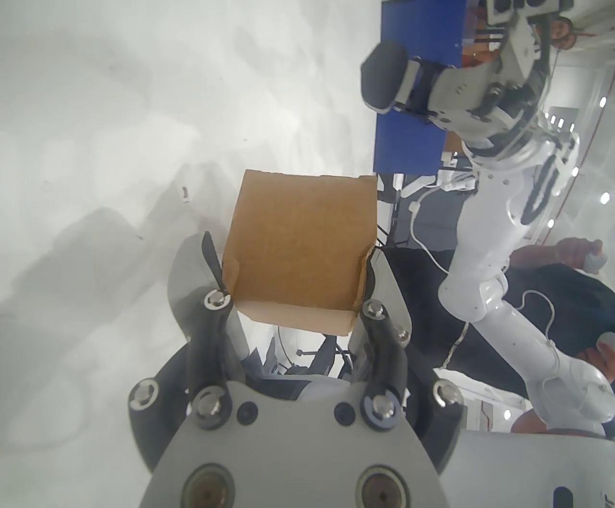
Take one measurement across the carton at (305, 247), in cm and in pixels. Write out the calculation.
Real size ≈ 7.4 cm
Opposite edges: (229, 233), (365, 258)
Apparent size = √((365 - 229)² + (258 - 233)²) = 138 px
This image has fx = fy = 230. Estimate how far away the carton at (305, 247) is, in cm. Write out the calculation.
Depth = focal length × real size / apparent size = 230 × 7.4 / 138 = 12.3 cm
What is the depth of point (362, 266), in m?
0.118
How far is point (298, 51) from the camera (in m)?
0.236
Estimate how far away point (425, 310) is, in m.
0.718
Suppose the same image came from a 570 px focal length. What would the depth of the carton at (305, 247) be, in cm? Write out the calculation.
Depth = focal length × real size / apparent size = 570 × 7.4 / 138 = 30.6 cm
